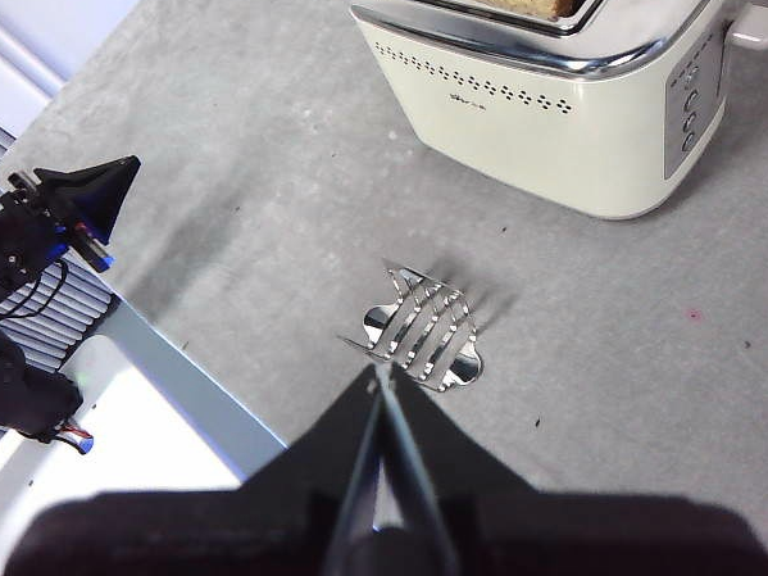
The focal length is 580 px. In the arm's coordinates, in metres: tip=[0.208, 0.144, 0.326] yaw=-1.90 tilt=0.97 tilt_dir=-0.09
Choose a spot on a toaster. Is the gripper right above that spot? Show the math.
Toaster: pixel (591, 108)
Where the gripper would land: (540, 558)
Gap right in the image ≈ 0.074 m
Gap up in the image ≈ 0.216 m
Image right, in the arm's axes = (cos(yaw), sin(yaw)) = (cos(-1.90), sin(-1.90)) = (-0.323, -0.946)
Image up, in the arm's axes = (-sin(yaw), cos(yaw)) = (0.946, -0.323)
Move = gap right × image right + gap up × image up = 0.074 × (-0.323, -0.946) + 0.216 × (0.946, -0.323) = (0.180, -0.140) m
Target = tip + move = (0.208, 0.144) + (0.180, -0.140) = (0.388, 0.004) m
Length of the move = √(0.180² + (-0.140)²) = 0.228 m
Lined up (within 0.02 m)? 0.228 ≥ 0.02, so no
